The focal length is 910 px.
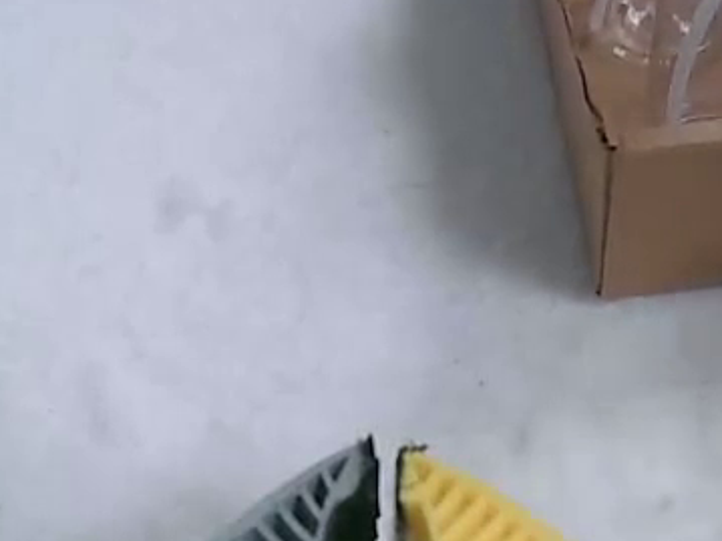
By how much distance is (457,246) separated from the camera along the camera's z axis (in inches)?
8.21

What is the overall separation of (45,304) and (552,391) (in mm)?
121

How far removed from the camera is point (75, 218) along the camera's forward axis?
23.5 centimetres

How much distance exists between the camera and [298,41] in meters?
0.253

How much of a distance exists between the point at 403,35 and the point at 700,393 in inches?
4.93

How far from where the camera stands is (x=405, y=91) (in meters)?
0.236

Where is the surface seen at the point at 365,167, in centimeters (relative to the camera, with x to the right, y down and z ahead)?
(0.1, -2.5, 22.6)

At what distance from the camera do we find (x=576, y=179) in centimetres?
20.5

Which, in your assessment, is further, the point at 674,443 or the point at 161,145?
the point at 161,145

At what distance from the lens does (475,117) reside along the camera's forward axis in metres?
0.227

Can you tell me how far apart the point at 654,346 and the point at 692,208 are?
3.4cm

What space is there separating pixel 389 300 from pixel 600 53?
0.086 m

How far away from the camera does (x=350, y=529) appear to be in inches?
4.75

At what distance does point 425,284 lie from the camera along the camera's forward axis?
20.5 cm

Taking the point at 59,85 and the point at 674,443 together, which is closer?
the point at 674,443

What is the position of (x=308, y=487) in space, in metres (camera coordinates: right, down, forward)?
(-0.007, 0.029, 0.123)

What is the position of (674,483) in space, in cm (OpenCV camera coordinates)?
(6.1, 4.1, 17.1)

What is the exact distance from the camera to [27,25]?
0.276 m

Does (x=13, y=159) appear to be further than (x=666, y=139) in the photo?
Yes

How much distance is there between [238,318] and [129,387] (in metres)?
0.028

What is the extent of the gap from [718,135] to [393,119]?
0.326ft
